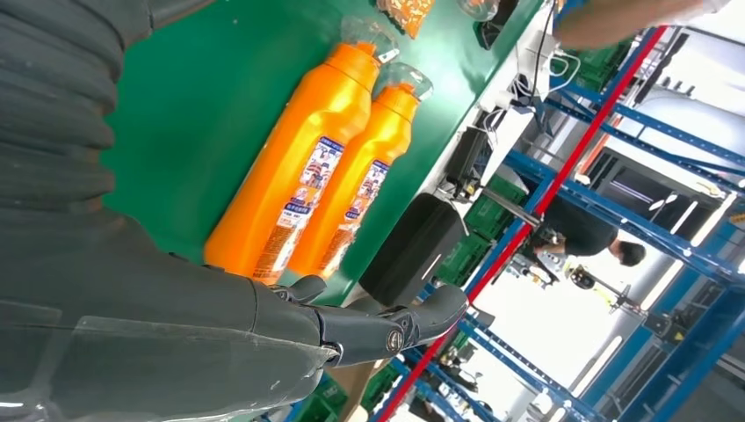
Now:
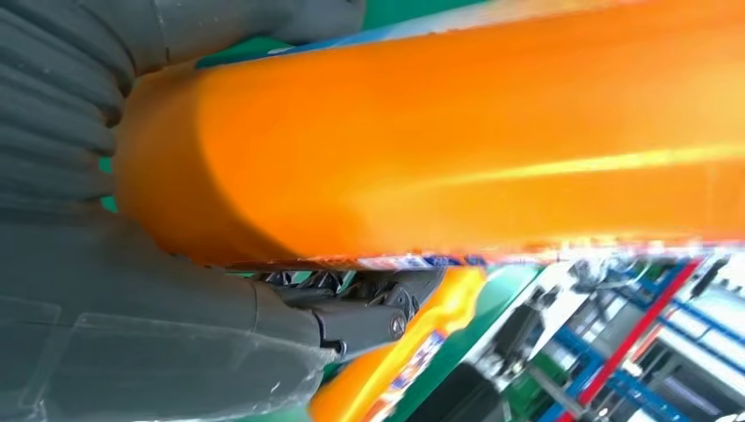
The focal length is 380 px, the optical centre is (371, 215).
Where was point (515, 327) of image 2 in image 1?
[463, 153]
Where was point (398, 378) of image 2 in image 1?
[351, 210]
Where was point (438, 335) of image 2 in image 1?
[380, 164]
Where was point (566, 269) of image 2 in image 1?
[505, 86]
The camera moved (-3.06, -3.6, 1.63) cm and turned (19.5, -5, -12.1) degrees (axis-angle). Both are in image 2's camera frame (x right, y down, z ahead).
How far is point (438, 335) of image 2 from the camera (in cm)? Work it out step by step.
In image 1: (380, 164)
Lens distortion: small
With the camera's turn undone = (380, 164) rotated by (-19.5, 5, 12.1) degrees = (411, 301)
Disparity in y = 301 - 335 = -34 px
Pixels from centre = 301 - 215 = 86 px
Depth = (focal length * move down - pixels from centre * move ahead) / disparity = (380 * (-3.6) - 86 * 1.63) / (-34) = (-1368 - 140.18) / (-34) = -1508.18 / (-34) = 44.4 cm
